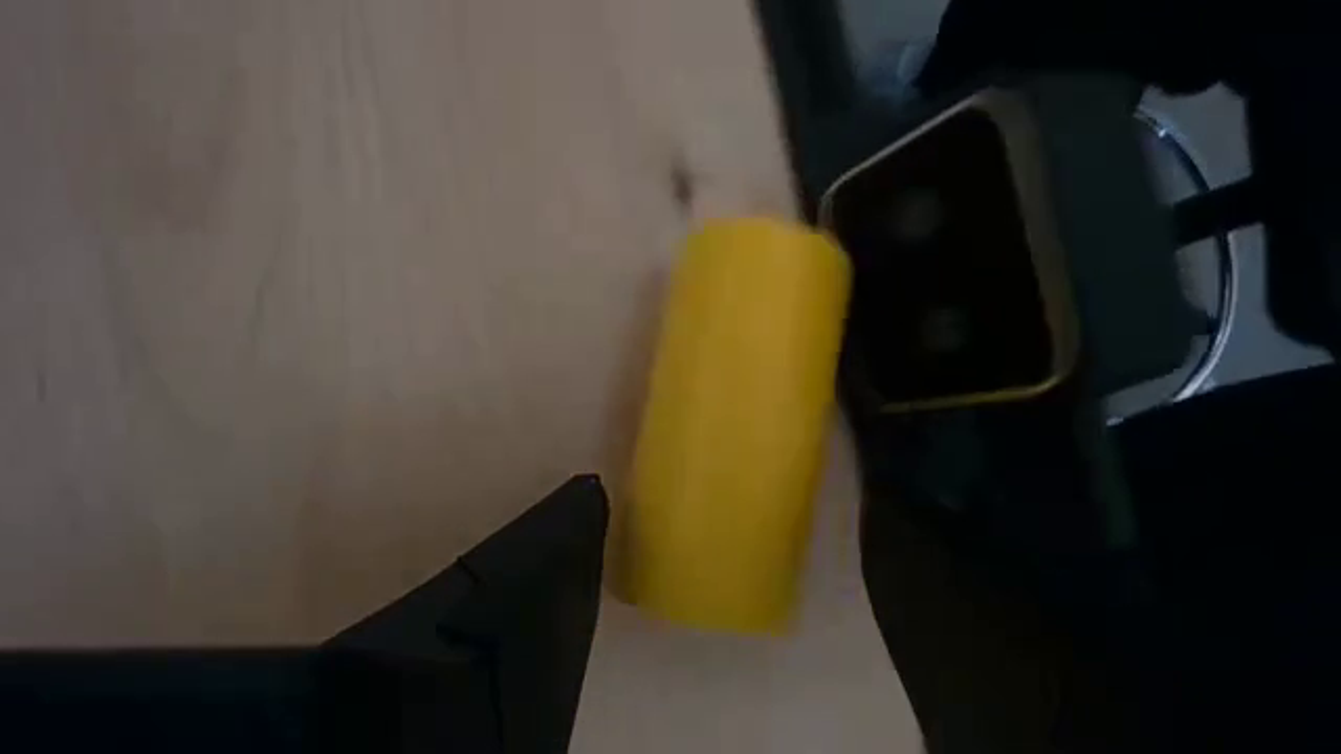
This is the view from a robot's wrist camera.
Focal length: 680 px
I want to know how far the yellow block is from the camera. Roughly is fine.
approximately 10 cm
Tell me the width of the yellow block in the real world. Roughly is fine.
approximately 3 cm
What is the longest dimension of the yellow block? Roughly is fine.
approximately 6 cm
